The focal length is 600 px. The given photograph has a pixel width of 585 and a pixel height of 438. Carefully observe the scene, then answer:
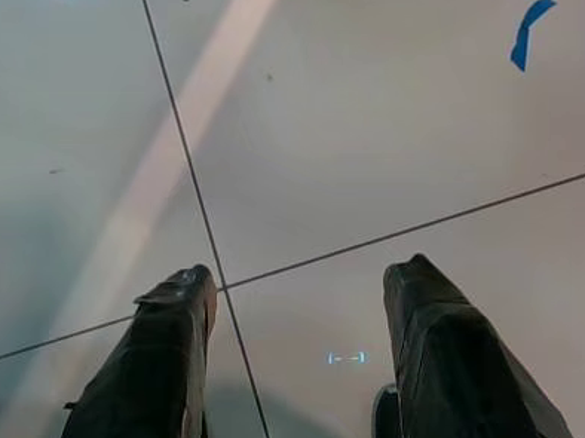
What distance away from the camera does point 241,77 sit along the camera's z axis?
2.352 ft

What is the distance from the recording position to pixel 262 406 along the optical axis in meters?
0.672

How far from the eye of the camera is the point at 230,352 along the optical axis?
2.248 ft

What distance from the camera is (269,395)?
2.205ft

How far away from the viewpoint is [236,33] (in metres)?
0.724

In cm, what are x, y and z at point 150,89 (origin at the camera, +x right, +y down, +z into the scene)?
(-17.4, -15.8, 73.5)

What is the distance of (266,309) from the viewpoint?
683 mm

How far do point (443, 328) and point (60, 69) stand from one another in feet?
2.564

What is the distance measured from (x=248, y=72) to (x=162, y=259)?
245mm

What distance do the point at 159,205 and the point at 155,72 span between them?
16.6cm

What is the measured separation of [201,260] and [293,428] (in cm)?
21.3

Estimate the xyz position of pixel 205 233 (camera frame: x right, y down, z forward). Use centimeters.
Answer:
(-10.1, 1.8, 70.6)

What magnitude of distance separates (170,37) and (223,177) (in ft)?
0.625

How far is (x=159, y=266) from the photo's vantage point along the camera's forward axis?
28.10 inches

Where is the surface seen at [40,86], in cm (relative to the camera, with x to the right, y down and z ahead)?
(-32.7, -17.2, 76.5)

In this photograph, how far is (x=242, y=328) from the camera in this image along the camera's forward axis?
2.251ft

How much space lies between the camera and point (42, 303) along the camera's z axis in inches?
29.45
